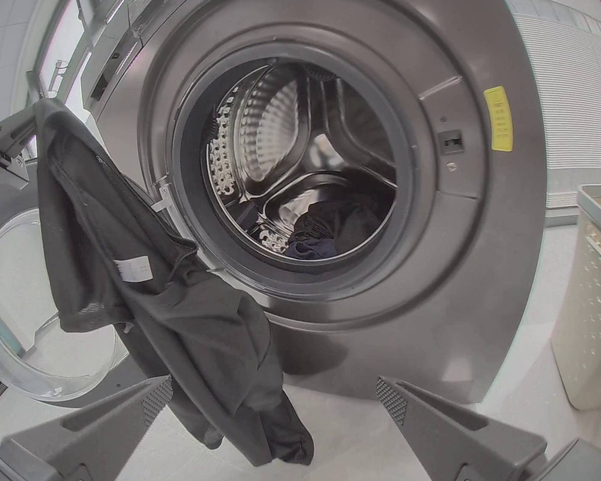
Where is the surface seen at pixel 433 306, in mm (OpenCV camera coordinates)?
(166, 76, 245)

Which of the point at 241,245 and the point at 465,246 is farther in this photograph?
the point at 241,245

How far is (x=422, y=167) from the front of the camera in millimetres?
192

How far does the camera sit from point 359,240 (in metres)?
0.354

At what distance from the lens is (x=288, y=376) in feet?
1.481

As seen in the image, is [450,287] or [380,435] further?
[380,435]

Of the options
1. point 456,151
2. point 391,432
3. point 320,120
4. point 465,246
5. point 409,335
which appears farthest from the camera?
point 320,120

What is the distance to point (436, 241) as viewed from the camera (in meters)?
0.217

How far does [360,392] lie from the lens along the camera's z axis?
38.5 cm

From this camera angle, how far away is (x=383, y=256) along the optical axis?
245 millimetres

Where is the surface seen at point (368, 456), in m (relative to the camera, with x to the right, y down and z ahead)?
(0.142, 0.391, 0.285)

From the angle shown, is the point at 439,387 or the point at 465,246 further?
the point at 439,387

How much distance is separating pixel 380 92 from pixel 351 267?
203 mm

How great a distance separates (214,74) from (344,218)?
30.2 cm

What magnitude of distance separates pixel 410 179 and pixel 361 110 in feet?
1.023

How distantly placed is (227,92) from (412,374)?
50.7 centimetres

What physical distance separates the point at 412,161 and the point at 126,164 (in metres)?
0.434

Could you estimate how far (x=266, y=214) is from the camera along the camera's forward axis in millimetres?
631

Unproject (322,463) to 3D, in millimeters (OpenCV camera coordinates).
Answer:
(58, 418, 292)

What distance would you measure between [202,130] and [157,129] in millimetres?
69

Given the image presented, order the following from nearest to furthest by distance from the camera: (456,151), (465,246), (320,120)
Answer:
(456,151) < (465,246) < (320,120)

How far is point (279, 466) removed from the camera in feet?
0.981

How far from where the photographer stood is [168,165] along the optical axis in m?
0.293
